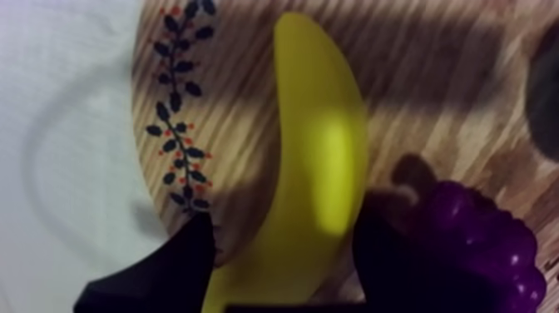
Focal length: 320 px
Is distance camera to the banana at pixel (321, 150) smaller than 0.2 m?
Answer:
Yes
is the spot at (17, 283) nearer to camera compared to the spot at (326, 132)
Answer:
No
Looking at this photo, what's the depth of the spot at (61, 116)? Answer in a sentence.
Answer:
From where the picture was taken, the spot at (61, 116) is about 0.155 m away.
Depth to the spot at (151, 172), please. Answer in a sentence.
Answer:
Measured from the camera, the spot at (151, 172) is 0.140 m away.
